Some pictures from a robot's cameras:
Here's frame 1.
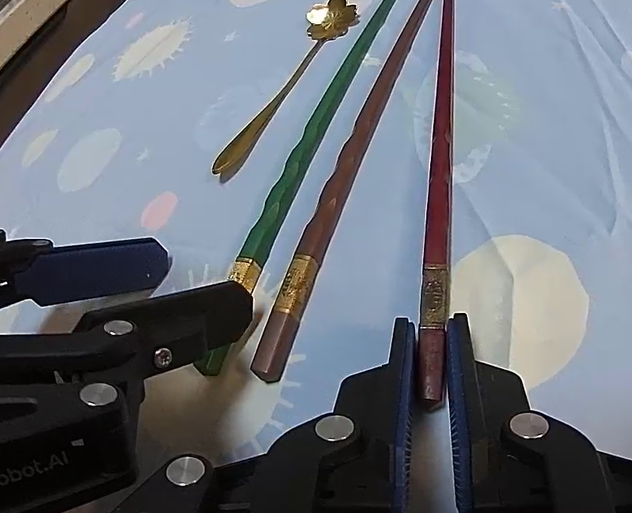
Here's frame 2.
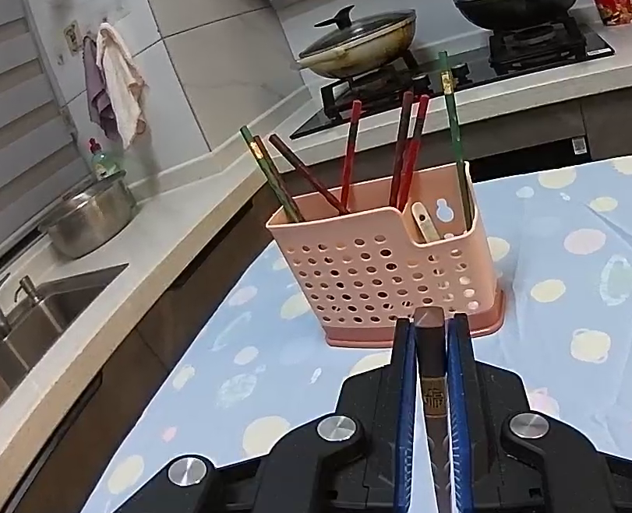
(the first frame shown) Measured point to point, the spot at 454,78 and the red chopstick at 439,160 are 4.6 cm apart.
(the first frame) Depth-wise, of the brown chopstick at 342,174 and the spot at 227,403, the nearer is the spot at 227,403.
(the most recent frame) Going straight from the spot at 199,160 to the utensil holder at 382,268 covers 85.7 cm.
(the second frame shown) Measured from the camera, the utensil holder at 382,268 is 41.3 cm away.
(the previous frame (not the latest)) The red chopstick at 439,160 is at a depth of 15.8 cm.
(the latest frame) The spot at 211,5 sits 117.1 cm from the camera.
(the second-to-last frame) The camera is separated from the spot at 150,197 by 20.8 cm.
